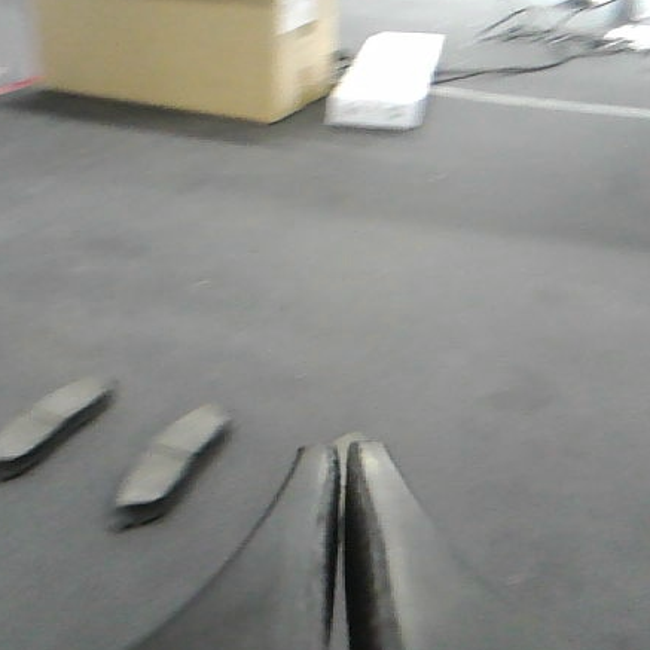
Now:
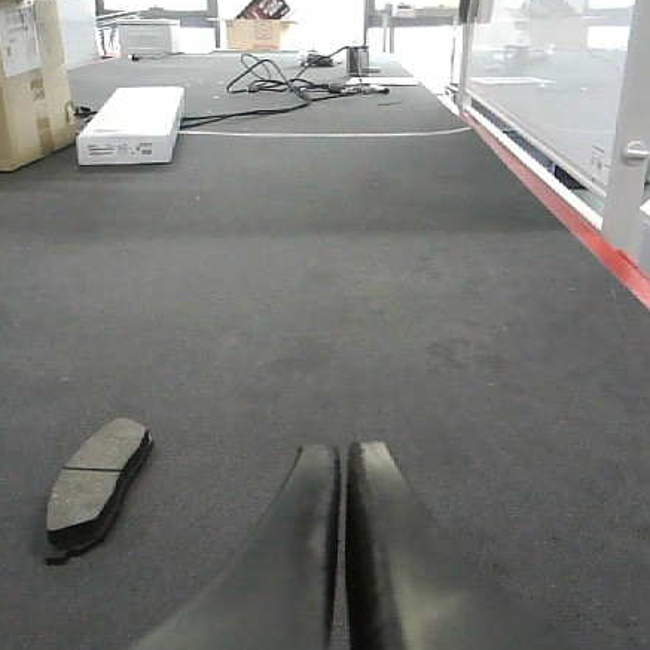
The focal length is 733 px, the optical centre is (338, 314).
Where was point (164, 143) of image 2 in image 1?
[416, 107]
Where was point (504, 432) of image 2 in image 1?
out of view
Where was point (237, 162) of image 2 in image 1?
[481, 135]
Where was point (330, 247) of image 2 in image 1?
[566, 260]
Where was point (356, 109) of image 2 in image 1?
[614, 75]
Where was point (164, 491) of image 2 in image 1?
hidden
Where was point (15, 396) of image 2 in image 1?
[263, 384]
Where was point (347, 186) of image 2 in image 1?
[593, 180]
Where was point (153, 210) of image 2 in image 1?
[395, 187]
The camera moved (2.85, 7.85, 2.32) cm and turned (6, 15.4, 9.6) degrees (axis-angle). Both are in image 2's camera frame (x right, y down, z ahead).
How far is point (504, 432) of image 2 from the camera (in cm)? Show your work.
Match in image 1: out of view, so can't triangulate
Estimated depth ≈ 46.6 cm
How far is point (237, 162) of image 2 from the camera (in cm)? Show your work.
Match in image 1: (481, 135)
Lens distortion: small
Without the rotation = (481, 135) rotated by (-6, -15.4, -9.6) degrees = (257, 212)
Parallax in y = 212 − 162 = 50 px
Pixels from centre = 212 − 314 = -102 px
Depth = (focal length × move down − pixels from centre × move ahead) / parallax = (733 × 7.85 − (-102) × 2.32) / 50 = (5754.05 − (-236.64)) / 50 = 5990.69 / 50 = 119.8 cm
